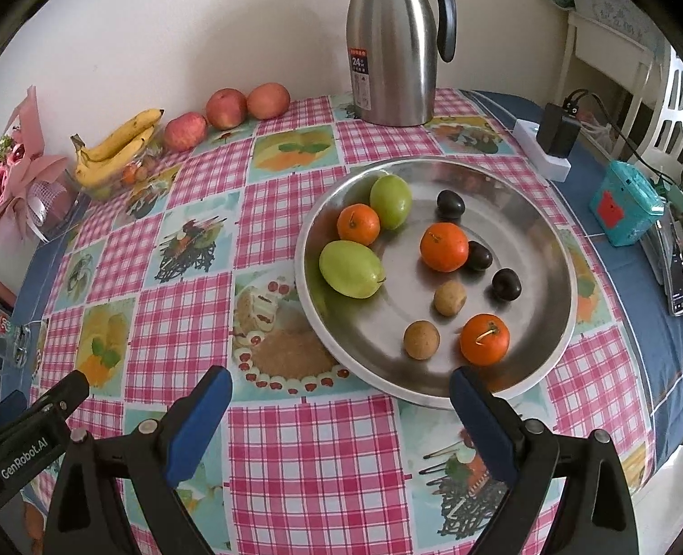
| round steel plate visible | True. |
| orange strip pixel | Can't see any orange strip. |
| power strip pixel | (554, 166) |
